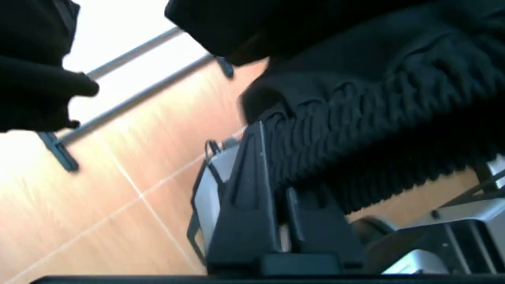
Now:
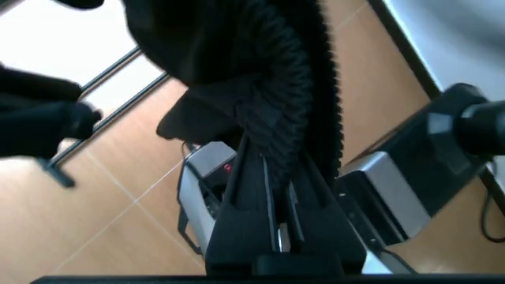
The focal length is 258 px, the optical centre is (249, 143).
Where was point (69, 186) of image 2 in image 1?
[72, 170]
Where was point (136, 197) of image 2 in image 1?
[142, 191]
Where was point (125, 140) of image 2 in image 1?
[141, 129]
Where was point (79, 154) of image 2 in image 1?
[88, 136]
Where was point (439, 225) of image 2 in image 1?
hidden
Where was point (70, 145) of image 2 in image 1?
[80, 125]
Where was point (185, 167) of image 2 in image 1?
[206, 169]
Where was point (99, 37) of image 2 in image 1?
[130, 13]
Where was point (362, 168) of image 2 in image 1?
[479, 217]
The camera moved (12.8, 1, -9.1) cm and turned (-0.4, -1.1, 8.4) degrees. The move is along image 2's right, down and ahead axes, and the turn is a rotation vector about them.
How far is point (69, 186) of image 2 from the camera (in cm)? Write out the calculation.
In image 1: (72, 170)
Lens distortion: small
With the camera's turn undone = (72, 170) rotated by (0.4, 1.1, -8.4) degrees = (85, 193)
Disparity in x = 85 − 69 = 16 px
Pixels from centre = 85 − 249 = -164 px
Depth = (focal length × move right − pixels from centre × move ahead) / disparity = (258 × 12.8 − (-164) × (-9.1)) / 16 = (3302.4 − 1492.4) / 16 = 1810 / 16 = 113.1 cm
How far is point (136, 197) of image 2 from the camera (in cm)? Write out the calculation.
In image 1: (142, 191)
Lens distortion: small
With the camera's turn undone = (142, 191) rotated by (0.4, 1.1, -8.4) degrees = (156, 203)
Disparity in x = 156 − 136 = 20 px
Pixels from centre = 156 − 249 = -93 px
Depth = (focal length × move right − pixels from centre × move ahead) / disparity = (258 × 12.8 − (-93) × (-9.1)) / 20 = (3302.4 − 846.3) / 20 = 2456.1 / 20 = 122.8 cm
